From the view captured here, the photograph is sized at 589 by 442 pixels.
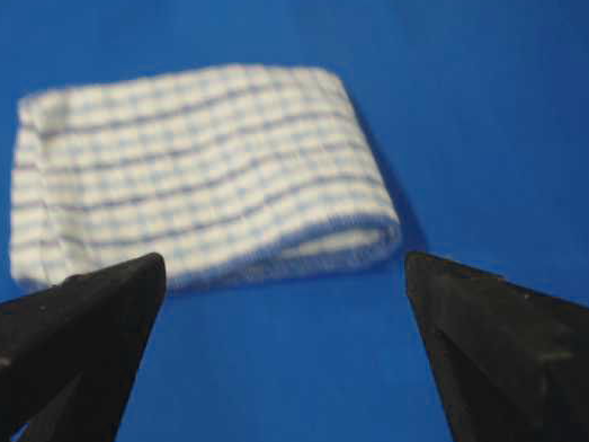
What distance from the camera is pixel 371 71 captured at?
0.462 m

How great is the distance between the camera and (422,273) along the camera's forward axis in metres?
0.145

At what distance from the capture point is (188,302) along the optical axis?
0.340 meters

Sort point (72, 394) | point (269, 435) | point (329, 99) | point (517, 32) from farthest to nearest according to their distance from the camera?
point (517, 32), point (329, 99), point (269, 435), point (72, 394)

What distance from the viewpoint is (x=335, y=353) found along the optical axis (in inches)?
12.87

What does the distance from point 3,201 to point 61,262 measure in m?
0.062

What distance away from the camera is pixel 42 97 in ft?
1.296

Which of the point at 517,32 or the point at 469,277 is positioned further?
the point at 517,32

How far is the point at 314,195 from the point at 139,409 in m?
0.124

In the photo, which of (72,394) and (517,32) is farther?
(517,32)

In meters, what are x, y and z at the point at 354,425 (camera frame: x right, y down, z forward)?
(0.025, 0.086, 0.305)

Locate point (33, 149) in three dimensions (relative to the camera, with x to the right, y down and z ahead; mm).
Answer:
(-135, -37, 380)

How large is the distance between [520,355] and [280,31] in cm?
41.6

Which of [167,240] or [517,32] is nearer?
[167,240]

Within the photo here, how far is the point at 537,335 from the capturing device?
3.73 inches

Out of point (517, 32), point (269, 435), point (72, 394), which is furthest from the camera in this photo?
point (517, 32)

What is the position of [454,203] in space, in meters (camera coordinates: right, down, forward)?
(0.085, -0.009, 0.391)

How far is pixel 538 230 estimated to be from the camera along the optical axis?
0.383m

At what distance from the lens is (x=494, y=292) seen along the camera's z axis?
4.50 inches

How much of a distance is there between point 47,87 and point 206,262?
0.167 meters

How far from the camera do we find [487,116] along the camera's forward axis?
17.31 inches

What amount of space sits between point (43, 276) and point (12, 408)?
261 mm

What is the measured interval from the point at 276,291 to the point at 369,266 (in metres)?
0.048
